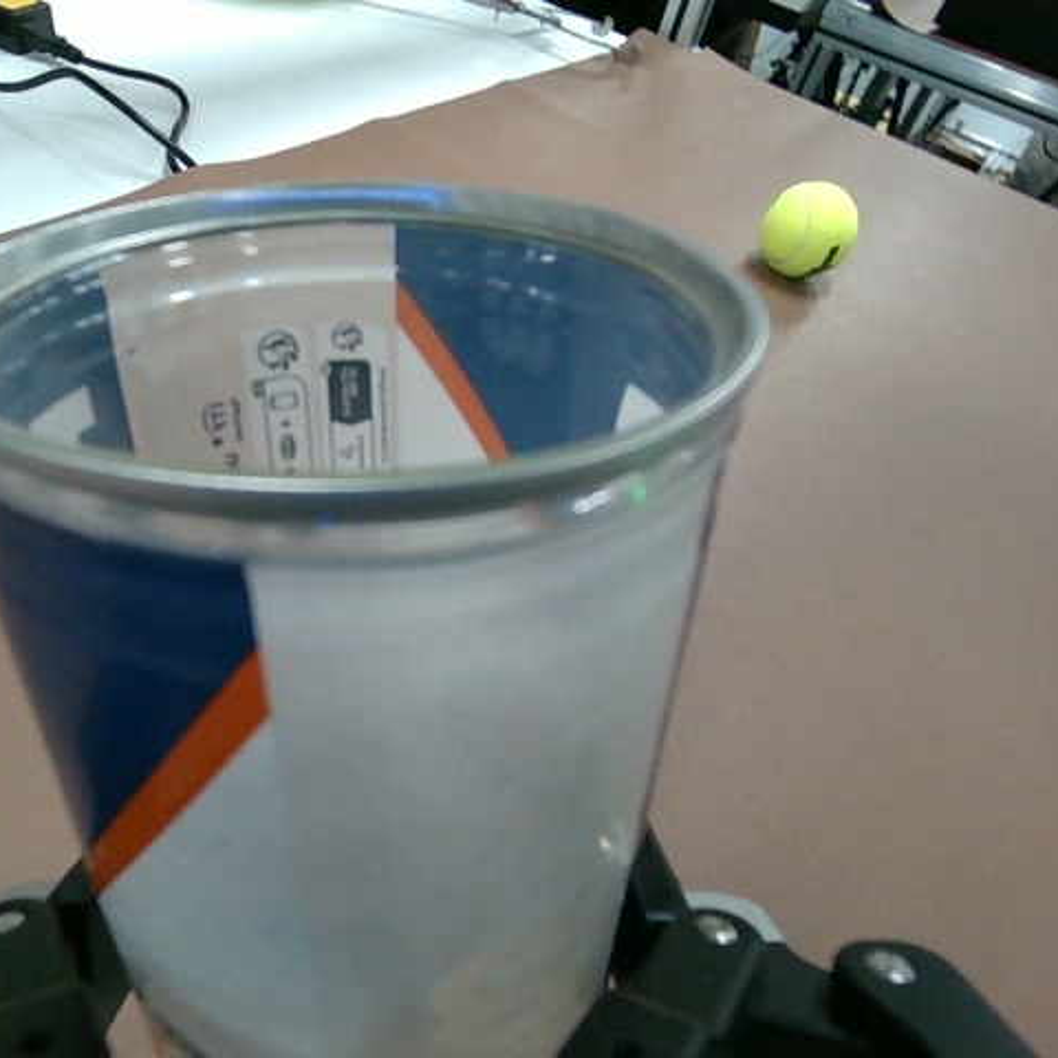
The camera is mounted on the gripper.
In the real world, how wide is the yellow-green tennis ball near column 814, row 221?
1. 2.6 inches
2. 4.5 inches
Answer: 1
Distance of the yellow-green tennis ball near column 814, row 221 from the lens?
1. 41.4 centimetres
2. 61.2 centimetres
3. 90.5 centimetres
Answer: 2
